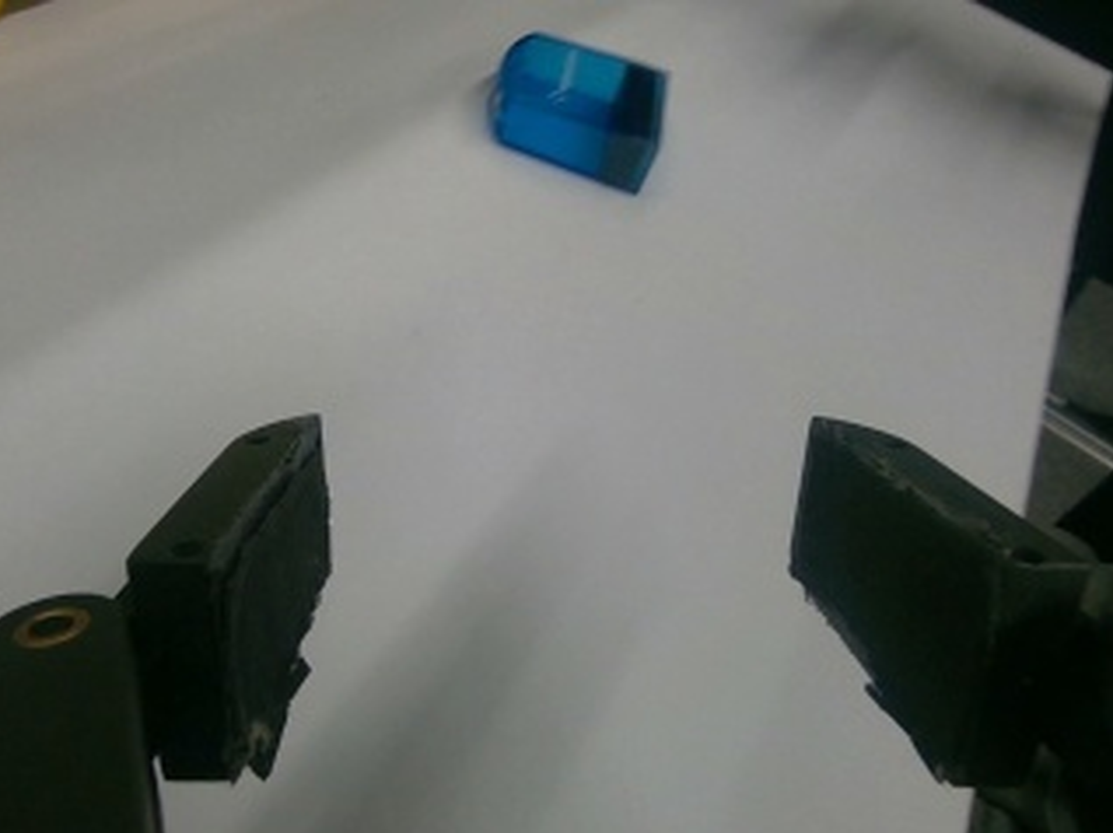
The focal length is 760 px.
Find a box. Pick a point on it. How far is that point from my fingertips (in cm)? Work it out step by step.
Where the fingertips would meet: pixel (562, 470), depth ≈ 11.4 cm
Box: pixel (582, 110), depth ≈ 25.8 cm
Ahead = object depth − fingertip depth = 25.8 − 11.4 = 14.4 cm
Right of the fingertips ≈ 1.9 cm
Down from the fingertips ≈ -11.3 cm
Total distance = √(ahead² + right² + down²) = √(14.4² + 1.9² + (-11.3)²) = 18.4 cm
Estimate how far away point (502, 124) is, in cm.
26.0
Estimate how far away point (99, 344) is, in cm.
18.5
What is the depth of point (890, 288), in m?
0.279
